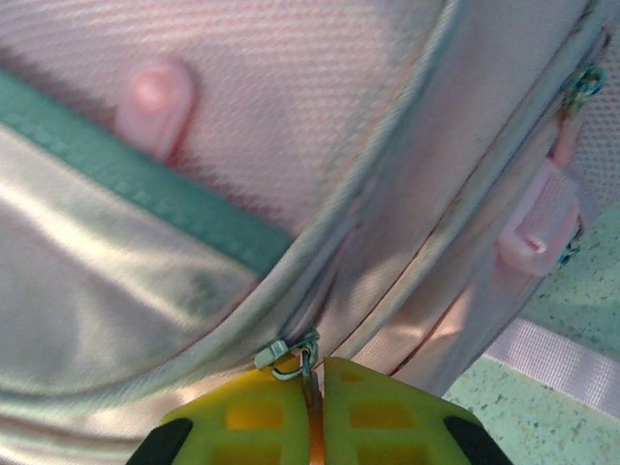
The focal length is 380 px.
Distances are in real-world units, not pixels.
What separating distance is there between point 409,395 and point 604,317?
0.607 ft

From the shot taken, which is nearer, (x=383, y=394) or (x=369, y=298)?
(x=383, y=394)

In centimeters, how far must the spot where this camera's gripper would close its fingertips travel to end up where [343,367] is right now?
1.3

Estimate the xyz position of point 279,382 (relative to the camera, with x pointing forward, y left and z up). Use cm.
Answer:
(7.6, 0.6, -2.9)

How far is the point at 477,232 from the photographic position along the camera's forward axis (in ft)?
0.369

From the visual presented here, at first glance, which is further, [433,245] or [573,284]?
[573,284]

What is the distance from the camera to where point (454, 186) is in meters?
0.100

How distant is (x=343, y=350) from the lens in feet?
0.336

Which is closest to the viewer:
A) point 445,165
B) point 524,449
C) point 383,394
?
point 383,394

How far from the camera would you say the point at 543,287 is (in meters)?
0.198

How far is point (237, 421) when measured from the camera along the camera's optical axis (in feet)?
0.225

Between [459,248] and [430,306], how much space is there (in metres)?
0.020

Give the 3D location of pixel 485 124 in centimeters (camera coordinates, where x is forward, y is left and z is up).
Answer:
(9.9, -4.6, 2.9)

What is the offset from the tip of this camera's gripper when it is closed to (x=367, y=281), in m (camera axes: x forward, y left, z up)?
(0.007, -0.013, 0.023)

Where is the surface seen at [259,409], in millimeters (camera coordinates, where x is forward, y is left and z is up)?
(70, 10, -32)

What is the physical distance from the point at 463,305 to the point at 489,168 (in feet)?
0.143

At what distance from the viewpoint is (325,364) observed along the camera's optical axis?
0.084 meters

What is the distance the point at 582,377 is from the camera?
0.627 feet

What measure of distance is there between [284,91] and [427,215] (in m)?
0.048

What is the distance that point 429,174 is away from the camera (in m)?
0.098

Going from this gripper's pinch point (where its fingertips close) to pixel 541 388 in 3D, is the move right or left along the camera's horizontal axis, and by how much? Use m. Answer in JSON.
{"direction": "right", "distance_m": 0.115}

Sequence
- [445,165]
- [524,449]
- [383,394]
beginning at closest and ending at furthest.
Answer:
[383,394], [445,165], [524,449]

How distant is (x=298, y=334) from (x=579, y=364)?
0.179m

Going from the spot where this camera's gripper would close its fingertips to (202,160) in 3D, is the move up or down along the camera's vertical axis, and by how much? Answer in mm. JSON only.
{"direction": "up", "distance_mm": 53}

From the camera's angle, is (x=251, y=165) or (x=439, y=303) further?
(x=439, y=303)

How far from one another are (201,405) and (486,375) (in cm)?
17.0

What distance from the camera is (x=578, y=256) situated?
0.200m
